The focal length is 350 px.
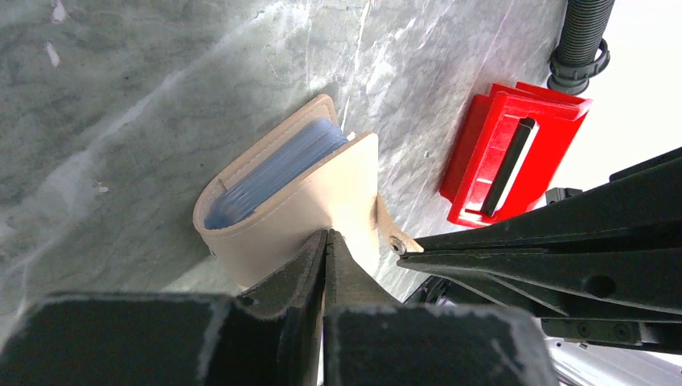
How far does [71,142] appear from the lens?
85 millimetres

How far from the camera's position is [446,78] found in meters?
0.241

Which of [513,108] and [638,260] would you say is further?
[513,108]

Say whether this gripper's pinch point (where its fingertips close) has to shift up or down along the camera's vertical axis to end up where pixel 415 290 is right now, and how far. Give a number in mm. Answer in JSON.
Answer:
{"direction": "down", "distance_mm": 112}

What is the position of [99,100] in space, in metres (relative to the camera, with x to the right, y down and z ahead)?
(-0.060, -0.024, 0.085)

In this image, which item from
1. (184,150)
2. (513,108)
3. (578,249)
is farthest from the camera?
(513,108)

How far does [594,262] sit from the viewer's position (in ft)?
0.408

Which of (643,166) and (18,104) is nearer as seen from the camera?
(18,104)

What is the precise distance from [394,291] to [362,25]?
0.303 metres

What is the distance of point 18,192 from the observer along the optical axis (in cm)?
8.1

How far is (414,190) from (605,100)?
535mm

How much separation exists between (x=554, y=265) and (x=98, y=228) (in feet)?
0.513

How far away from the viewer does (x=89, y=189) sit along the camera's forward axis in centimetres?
9.3

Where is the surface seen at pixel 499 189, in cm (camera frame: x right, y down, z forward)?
(13.8, -0.5, 30.0)

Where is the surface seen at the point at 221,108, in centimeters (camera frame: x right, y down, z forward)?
(-3.9, -2.8, 11.3)

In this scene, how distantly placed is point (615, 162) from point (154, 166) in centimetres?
75.3

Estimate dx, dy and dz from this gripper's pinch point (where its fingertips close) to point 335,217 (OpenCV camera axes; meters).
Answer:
(0.004, -0.008, -0.003)

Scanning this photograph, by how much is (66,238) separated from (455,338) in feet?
0.345

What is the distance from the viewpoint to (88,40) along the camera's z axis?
7.8 cm

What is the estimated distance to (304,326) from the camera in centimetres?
7.8

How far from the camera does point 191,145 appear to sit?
11.1cm

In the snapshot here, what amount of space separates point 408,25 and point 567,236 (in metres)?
0.123

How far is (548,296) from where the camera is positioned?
0.156 meters

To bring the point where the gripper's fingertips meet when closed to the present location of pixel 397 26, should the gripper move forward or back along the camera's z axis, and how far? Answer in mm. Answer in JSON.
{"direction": "forward", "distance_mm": 20}

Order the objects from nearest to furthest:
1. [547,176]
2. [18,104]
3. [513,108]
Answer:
[18,104], [513,108], [547,176]

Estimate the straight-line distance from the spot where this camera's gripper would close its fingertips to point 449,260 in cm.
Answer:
5.6

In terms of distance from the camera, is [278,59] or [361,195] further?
[361,195]
